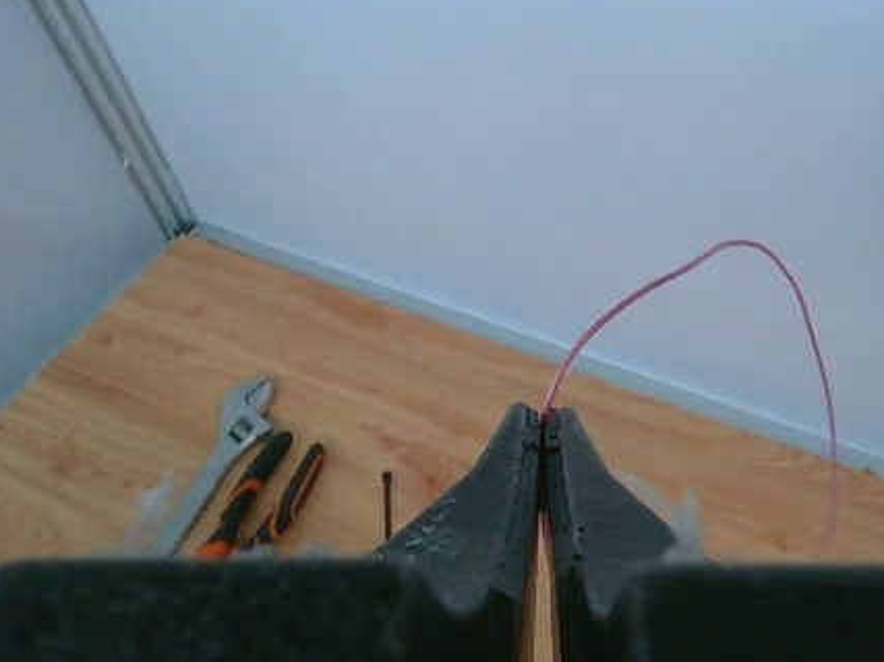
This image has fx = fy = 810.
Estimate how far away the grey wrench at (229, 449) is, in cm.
70.5
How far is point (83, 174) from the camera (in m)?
0.817
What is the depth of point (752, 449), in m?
0.686
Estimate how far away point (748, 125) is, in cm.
50.8
